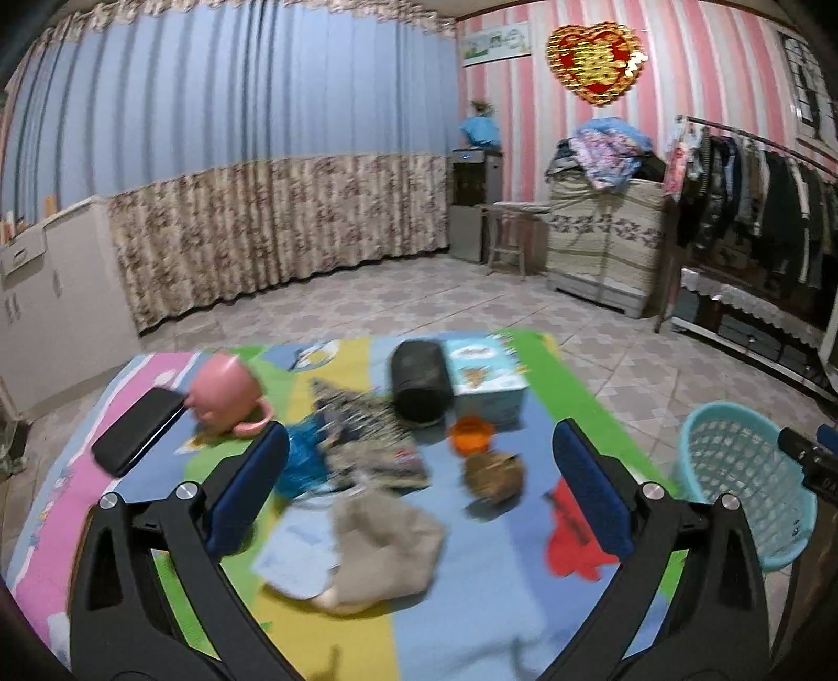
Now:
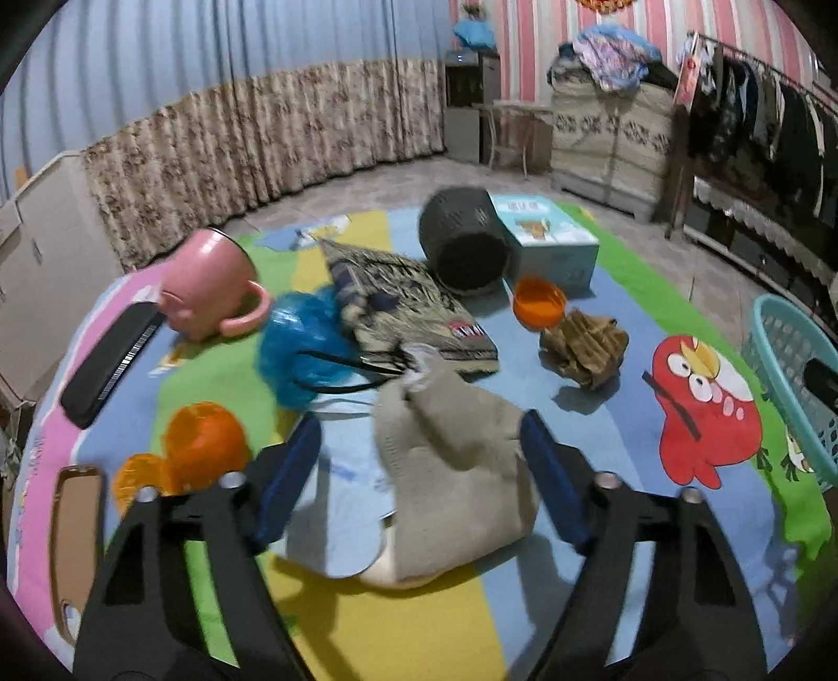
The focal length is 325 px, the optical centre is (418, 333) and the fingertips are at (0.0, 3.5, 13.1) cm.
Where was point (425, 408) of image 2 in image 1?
[357, 510]
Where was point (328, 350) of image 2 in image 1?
[308, 467]
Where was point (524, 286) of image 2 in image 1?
[462, 422]
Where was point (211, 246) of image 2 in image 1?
[229, 367]
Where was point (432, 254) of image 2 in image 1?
[394, 393]
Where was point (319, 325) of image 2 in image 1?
[305, 449]
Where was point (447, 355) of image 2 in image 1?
[388, 474]
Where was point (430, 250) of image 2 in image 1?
[391, 393]
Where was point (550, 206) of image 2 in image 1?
[498, 349]
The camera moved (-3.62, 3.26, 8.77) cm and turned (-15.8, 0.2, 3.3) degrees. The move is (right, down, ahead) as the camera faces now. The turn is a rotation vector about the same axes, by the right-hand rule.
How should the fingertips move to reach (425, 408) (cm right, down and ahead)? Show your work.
Same point in image 1: (357, 510)
Lens distortion: too large to triangulate
Depth by eye ≈ 11.7 cm
Right of the camera = (x - centre x) · depth / focal length = (425 - 418) · 11.7 / 325 = 0.3 cm
Down from the camera = (y - centre y) · depth / focal length = (408 - 333) · 11.7 / 325 = 2.7 cm
Offset = (right, down, depth) - fingertips = (0.3, 2.7, 11.7) - (0.0, 3.5, 13.1) = (0.3, -0.8, -1.4) cm
Is that point where the fingertips would close? maybe
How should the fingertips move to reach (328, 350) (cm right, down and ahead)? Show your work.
Same point in image 1: (308, 467)
Lens distortion: too large to triangulate
Depth by eye ≈ 14.0 cm
Right of the camera = (x - centre x) · depth / focal length = (328 - 418) · 14.0 / 325 = -3.9 cm
Down from the camera = (y - centre y) · depth / focal length = (350 - 333) · 14.0 / 325 = 0.7 cm
Offset = (right, down, depth) - fingertips = (-3.9, 0.7, 14.0) - (0.0, 3.5, 13.1) = (-3.9, -2.8, 0.9) cm
Is that point where the fingertips would close? no
